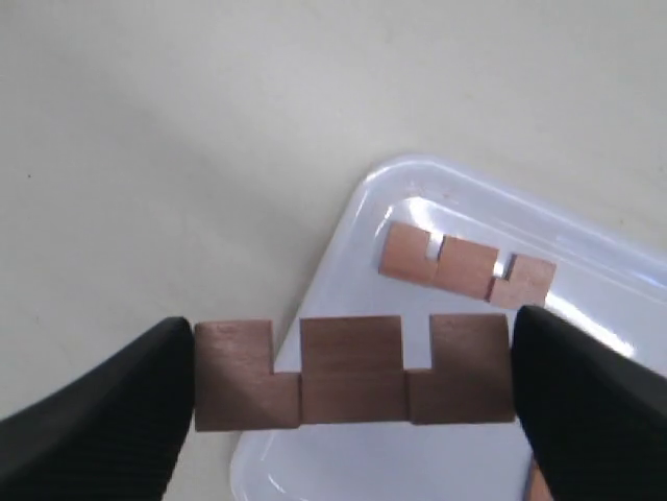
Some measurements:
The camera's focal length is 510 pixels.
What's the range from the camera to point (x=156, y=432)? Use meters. 0.099 meters.
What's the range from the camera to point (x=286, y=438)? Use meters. 0.245 meters.
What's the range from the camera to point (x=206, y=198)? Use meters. 0.238 meters.
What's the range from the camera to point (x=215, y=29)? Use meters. 0.231 meters.
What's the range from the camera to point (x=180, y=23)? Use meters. 0.232 meters.
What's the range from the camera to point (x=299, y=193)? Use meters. 0.237 meters.
